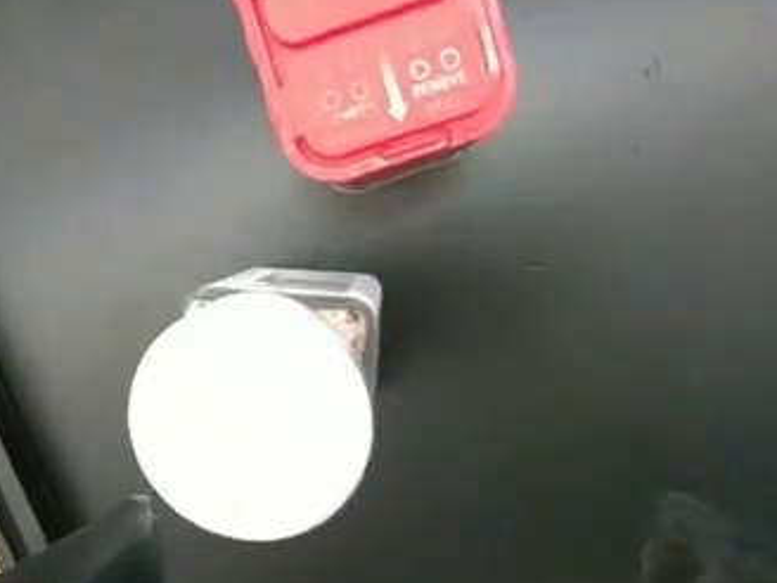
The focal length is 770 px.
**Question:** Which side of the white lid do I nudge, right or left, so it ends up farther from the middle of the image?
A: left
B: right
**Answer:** B

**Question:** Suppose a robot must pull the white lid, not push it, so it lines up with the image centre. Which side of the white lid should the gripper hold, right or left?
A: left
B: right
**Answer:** B

